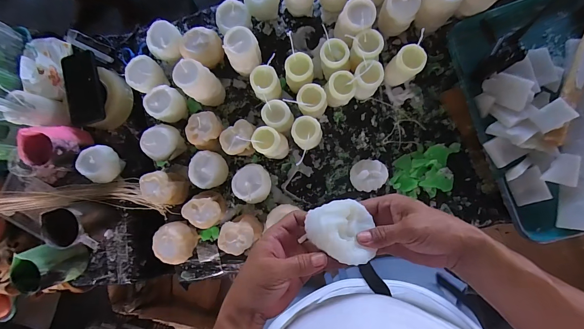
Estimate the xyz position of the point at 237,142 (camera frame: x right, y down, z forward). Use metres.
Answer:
(-0.105, -0.043, 0.583)

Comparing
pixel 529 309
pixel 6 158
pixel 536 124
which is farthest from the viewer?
pixel 6 158

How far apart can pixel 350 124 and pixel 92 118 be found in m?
0.560

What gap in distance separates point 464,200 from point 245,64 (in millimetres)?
518

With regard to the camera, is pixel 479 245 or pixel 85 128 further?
pixel 85 128

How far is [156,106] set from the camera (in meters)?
0.615

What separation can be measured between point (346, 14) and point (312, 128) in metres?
0.218

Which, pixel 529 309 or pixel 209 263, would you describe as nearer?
pixel 529 309

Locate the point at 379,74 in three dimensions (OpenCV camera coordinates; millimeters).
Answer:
(158, -162, 543)

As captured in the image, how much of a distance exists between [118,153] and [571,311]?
2.597ft

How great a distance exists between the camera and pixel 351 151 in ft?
2.114

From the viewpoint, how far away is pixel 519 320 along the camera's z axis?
12.98 inches

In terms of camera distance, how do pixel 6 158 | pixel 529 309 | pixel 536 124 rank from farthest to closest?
pixel 6 158
pixel 536 124
pixel 529 309

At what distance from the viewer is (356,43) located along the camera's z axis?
549mm

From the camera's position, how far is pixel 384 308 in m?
0.302

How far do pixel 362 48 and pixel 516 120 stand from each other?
0.311 metres

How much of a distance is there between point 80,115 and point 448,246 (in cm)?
73.7

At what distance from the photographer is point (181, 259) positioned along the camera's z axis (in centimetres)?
60.1

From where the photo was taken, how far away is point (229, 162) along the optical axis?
2.140 ft

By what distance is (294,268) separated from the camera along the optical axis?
336 mm

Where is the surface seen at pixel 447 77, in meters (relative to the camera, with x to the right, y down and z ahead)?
(0.329, -0.184, 0.635)

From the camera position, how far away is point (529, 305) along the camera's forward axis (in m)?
0.320
